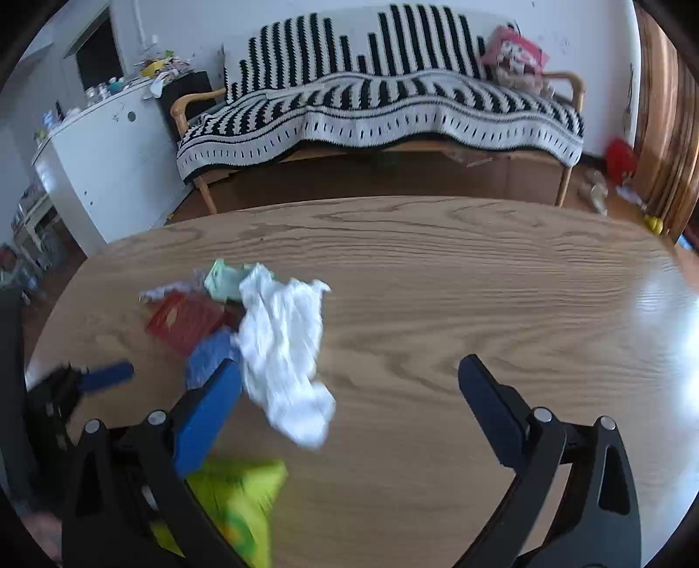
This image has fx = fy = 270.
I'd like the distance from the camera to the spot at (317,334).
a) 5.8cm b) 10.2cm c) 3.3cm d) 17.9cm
d)
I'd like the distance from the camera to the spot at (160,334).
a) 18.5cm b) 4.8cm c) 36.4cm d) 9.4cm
a)
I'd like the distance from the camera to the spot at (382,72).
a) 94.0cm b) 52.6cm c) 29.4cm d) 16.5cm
a)
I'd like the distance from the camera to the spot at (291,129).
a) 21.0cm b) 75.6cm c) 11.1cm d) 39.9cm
b)
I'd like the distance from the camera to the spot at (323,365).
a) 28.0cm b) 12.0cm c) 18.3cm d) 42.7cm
c)
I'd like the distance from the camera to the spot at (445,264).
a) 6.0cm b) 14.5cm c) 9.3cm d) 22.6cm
d)
